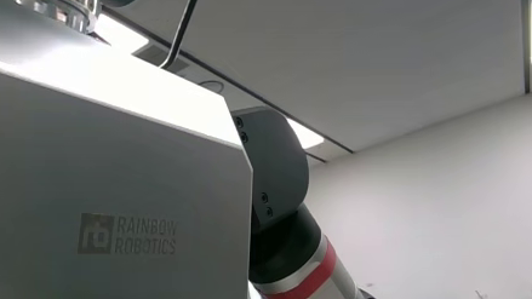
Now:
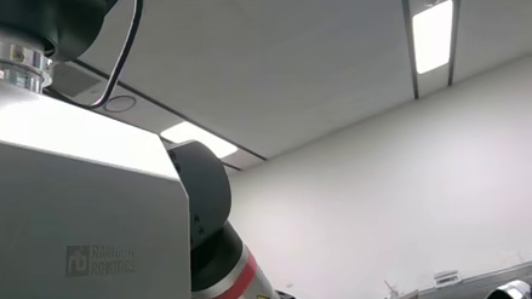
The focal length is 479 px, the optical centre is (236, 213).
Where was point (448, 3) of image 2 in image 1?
out of view
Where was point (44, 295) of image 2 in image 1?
[47, 275]
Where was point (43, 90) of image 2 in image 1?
[87, 33]
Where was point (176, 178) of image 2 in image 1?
[238, 145]
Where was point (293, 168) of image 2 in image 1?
[382, 163]
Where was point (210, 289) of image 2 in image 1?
[279, 283]
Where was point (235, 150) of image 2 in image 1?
[321, 141]
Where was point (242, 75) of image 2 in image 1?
[334, 63]
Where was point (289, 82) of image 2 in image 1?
[383, 71]
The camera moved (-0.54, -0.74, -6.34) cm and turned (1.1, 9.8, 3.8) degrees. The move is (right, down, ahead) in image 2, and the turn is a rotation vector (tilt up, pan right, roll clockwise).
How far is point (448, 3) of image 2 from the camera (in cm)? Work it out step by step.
Same point in image 1: out of view, so can't triangulate
Depth ≈ 328.4 cm
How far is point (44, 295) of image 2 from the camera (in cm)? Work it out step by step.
Same point in image 1: (47, 275)
Lens distortion: small
Corrected for the turn = (47, 275) rotated by (-1.1, -9.8, -3.8) degrees = (-51, 307)
Disparity in x = -51 − 44 = -95 px
Pixels from centre = -51 − 236 = -287 px
Depth = (focal length × move right − pixels from centre × move ahead) ÷ disparity = (479 × (-0.54) − (-287) × (-6.34)) ÷ (-95) = (-258.66 − 1819.58) ÷ (-95) = -2078.24 ÷ (-95) = 21.9 cm
